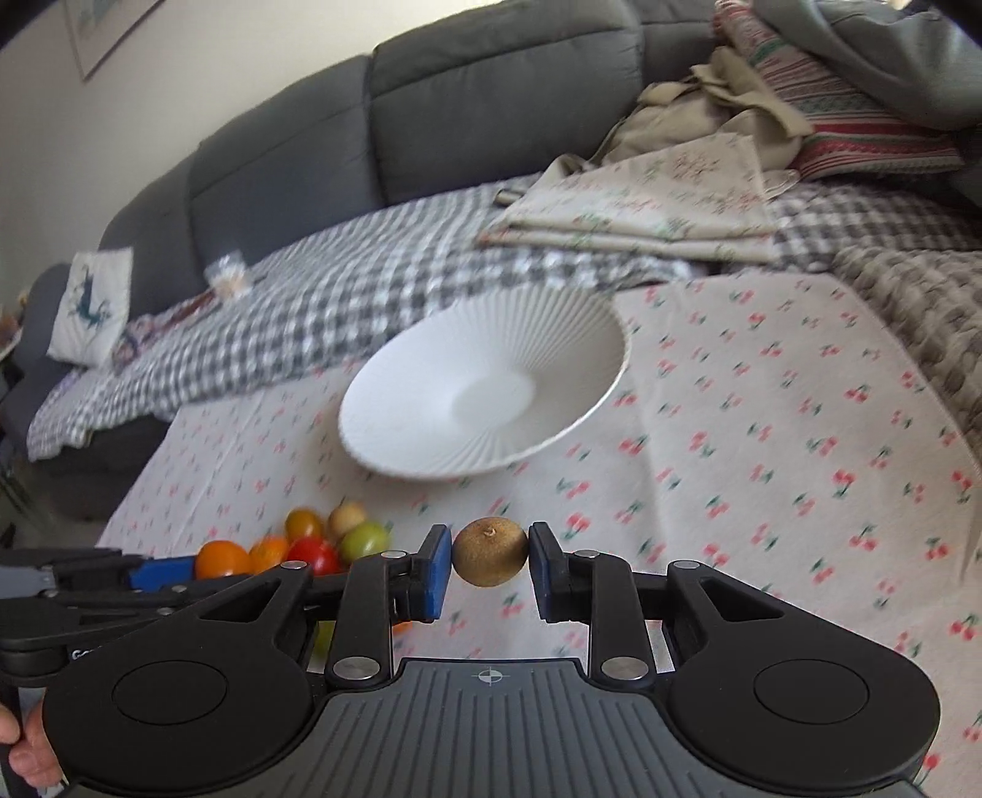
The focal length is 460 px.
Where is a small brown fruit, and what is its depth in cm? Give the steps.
Position in the image: (490, 551)
Edges: (490, 517), (490, 587)
Apparent size = 587 - 517 = 70 px
True size ≈ 2.1 cm
Depth = focal length × true size / apparent size = 460 × 2.1 / 70 = 13.8 cm
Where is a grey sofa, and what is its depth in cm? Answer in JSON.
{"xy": [430, 111], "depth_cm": 76.4}
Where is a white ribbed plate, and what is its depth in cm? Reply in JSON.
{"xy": [485, 393], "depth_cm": 36.0}
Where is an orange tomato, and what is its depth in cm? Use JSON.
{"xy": [223, 557], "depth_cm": 19.8}
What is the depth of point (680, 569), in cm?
8.8
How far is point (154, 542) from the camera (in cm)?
35.7
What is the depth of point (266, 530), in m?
0.323
